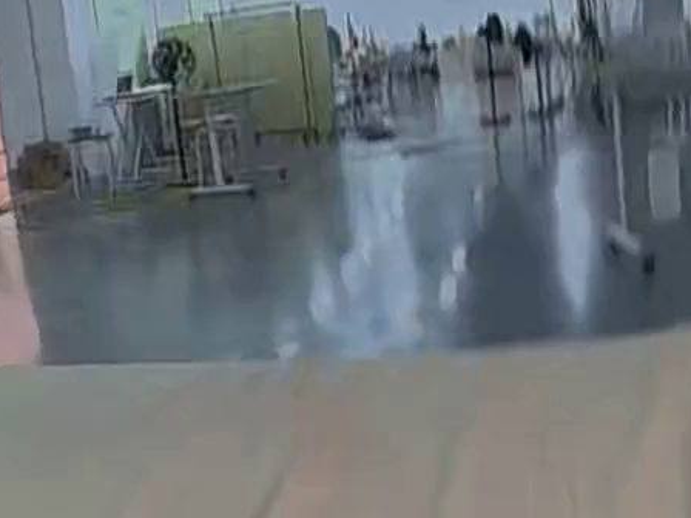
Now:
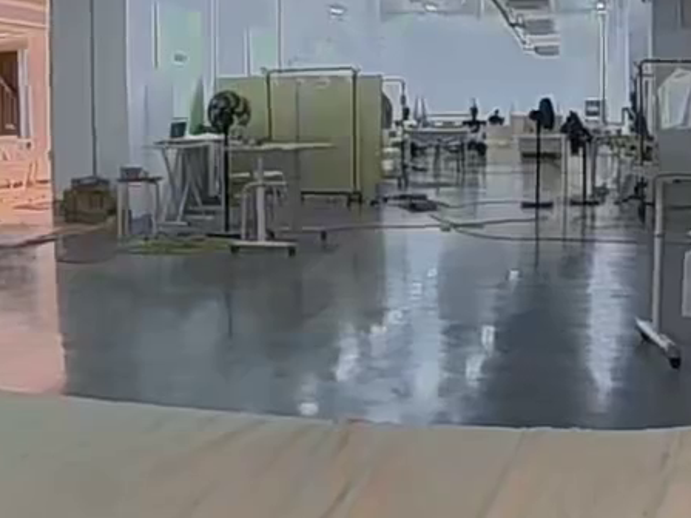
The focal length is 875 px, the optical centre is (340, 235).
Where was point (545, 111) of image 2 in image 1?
[493, 26]
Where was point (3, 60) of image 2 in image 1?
out of view
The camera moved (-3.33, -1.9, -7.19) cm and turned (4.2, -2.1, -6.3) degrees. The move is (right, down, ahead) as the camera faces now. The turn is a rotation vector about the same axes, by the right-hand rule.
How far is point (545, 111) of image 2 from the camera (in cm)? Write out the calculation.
Same point in image 1: (493, 26)
Lens distortion: small
Corrected for the turn = (493, 26) rotated by (-4.2, 2.1, 6.3) degrees = (542, 111)
Disparity in x = 542 - 545 = -3 px, too small to triangulate
Depth by eye ≈ 719.9 cm
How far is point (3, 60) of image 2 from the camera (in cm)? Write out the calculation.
Same point in image 1: out of view, so can't triangulate
Depth by eye ≈ 780.5 cm
